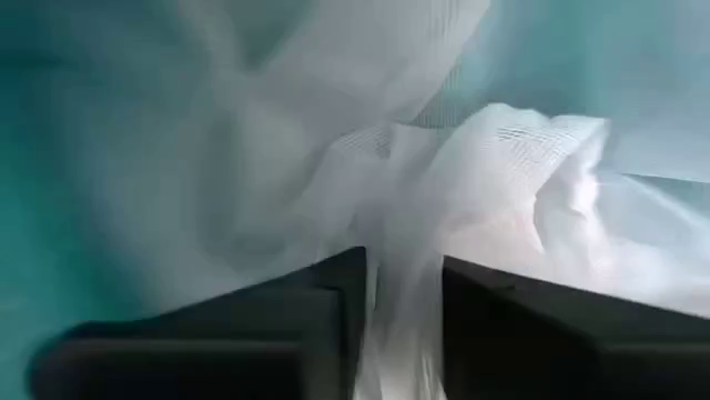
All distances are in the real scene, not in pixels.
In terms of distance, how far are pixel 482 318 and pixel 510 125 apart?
81 mm

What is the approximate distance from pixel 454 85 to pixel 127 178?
12.1 centimetres

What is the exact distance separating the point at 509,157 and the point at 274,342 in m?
0.111

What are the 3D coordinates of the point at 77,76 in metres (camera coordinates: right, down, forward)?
(-0.095, -0.043, 0.122)

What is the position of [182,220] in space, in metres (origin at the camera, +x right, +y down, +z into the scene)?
(-0.061, 0.007, 0.128)

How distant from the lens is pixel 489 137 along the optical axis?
0.124 meters

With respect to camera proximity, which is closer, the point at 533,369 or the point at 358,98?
the point at 533,369

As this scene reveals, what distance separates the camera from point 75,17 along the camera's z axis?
119 millimetres

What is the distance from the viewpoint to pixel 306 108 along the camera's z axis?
0.127 m

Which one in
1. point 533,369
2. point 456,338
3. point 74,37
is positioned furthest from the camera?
point 74,37

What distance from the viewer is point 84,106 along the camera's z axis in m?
0.123

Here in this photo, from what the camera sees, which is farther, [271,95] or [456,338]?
[271,95]

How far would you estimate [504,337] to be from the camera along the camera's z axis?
0.062 metres

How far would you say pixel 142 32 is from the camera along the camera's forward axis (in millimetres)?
121

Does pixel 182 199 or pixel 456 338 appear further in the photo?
pixel 182 199

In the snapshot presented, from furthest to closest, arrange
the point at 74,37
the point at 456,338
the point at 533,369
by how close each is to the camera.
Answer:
1. the point at 74,37
2. the point at 456,338
3. the point at 533,369

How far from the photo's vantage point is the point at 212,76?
12.5 centimetres

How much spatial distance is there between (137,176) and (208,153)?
0.026 meters

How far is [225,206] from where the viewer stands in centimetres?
12.9

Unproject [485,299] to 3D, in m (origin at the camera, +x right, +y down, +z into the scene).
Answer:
(0.024, 0.018, 0.066)

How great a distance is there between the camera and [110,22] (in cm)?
12.0

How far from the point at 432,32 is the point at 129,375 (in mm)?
126
